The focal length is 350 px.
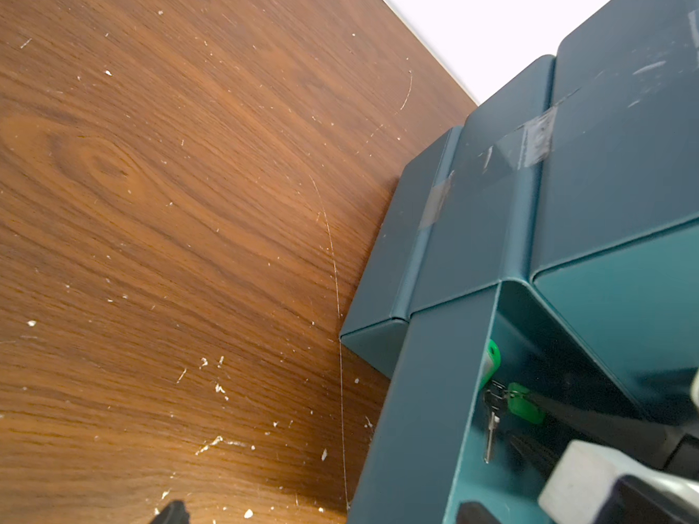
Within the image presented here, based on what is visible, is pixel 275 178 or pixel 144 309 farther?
pixel 275 178

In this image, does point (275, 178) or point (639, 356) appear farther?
point (275, 178)

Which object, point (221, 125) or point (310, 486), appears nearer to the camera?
point (310, 486)

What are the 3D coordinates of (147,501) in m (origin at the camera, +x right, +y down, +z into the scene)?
(-0.111, 0.122, 0.170)

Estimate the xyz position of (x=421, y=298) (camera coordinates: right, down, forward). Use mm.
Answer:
(44, 23, 224)

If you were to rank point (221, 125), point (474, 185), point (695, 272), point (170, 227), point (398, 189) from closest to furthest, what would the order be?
point (695, 272)
point (170, 227)
point (474, 185)
point (221, 125)
point (398, 189)

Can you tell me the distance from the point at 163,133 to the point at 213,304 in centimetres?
11.7

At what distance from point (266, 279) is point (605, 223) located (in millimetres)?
198

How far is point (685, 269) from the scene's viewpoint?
151mm

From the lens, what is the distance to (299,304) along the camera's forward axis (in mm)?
268

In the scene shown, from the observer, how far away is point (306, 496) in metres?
0.223

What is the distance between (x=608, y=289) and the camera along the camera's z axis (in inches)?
6.64

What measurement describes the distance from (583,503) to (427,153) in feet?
0.911

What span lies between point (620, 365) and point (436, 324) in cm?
10.4

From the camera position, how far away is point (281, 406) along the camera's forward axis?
0.233 metres

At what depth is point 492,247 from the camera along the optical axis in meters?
0.201

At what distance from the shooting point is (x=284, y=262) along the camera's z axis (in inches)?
10.72

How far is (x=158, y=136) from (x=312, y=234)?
0.129 meters

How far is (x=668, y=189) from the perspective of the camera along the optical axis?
0.151m

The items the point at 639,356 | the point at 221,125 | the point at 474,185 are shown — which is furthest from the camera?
the point at 221,125

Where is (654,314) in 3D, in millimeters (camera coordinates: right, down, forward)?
(139, 23, 171)

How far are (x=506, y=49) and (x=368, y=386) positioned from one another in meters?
0.468

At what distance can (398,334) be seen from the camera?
9.49 inches
